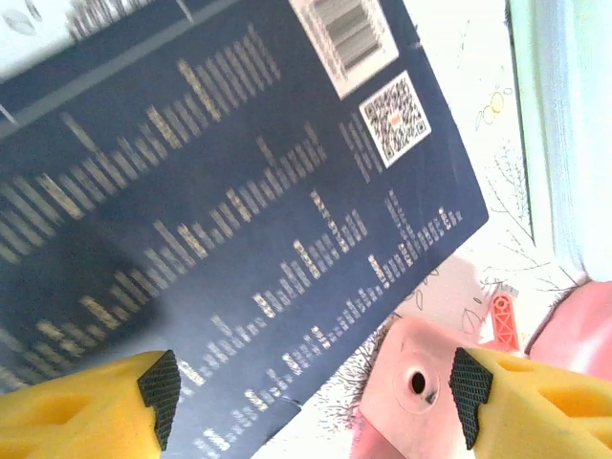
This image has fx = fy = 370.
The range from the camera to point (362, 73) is 13 cm.
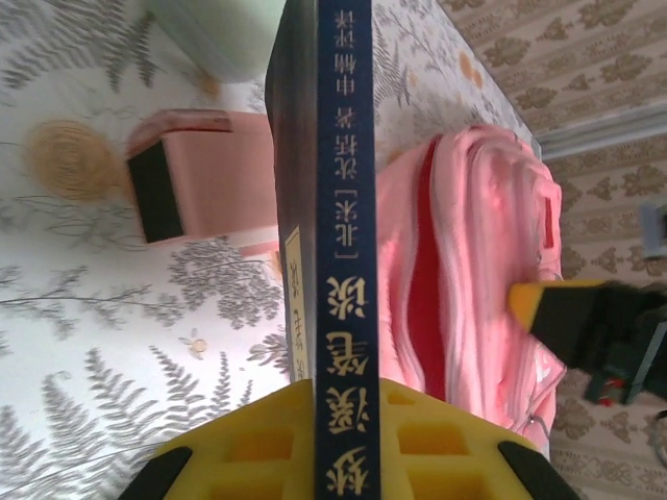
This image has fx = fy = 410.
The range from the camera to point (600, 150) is 79 cm.
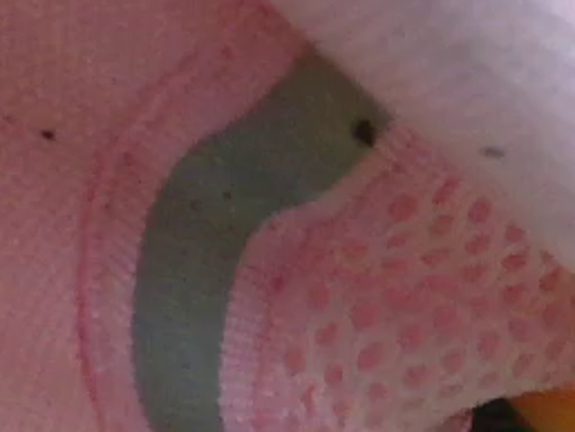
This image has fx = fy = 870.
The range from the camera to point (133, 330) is 9 cm.
